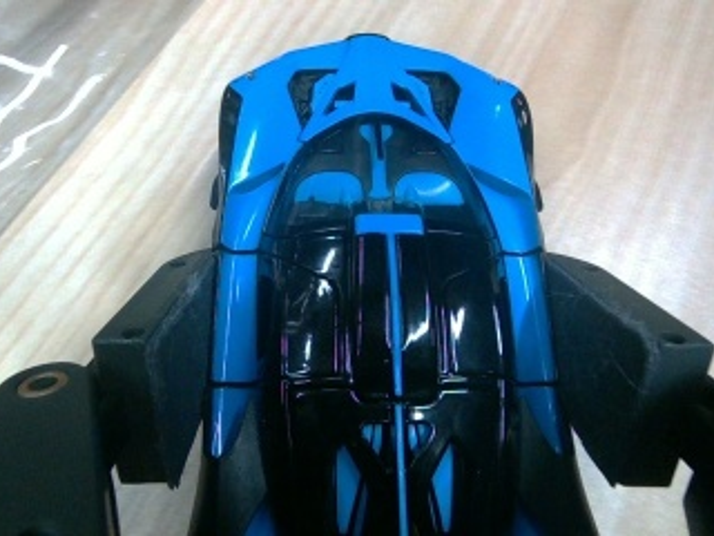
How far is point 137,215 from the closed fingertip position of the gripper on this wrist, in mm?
67

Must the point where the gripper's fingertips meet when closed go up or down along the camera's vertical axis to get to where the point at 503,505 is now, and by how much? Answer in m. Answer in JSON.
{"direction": "down", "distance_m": 0.028}

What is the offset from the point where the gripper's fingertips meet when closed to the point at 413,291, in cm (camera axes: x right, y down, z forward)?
(0.5, -0.4, -3.7)

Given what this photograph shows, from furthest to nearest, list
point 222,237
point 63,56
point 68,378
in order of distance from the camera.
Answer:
point 63,56 → point 222,237 → point 68,378

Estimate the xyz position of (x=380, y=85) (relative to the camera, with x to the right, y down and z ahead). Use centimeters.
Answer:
(0.5, -3.7, 9.9)

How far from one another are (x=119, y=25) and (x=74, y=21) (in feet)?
0.05

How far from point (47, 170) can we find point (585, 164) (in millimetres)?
149

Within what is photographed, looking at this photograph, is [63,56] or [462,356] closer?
[462,356]

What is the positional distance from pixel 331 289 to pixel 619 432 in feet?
0.15

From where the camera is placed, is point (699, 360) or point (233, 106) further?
point (233, 106)

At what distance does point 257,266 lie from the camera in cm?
8.3

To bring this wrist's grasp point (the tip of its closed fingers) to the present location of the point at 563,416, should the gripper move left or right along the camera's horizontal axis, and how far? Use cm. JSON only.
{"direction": "right", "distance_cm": 2.9}

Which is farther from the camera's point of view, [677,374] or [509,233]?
[509,233]

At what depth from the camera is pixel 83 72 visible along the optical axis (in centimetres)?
14.5

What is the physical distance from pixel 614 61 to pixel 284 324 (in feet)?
0.44

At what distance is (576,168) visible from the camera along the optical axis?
13.5 centimetres

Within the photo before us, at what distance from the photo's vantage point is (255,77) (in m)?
0.10

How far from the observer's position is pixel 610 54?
0.15 m

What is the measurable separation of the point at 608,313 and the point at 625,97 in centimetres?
10.0

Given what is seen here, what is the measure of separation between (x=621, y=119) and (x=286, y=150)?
0.10 metres

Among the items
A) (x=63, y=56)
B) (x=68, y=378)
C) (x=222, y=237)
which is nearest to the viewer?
(x=68, y=378)

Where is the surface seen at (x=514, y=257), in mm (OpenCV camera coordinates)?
(27, -2, 86)

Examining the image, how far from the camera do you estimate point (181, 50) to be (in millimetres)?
149

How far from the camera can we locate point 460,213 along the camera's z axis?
0.287 ft

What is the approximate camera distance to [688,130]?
14.0cm

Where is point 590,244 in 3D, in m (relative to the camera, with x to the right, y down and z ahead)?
(0.059, -0.006, 0.126)

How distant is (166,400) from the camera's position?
2.61 inches
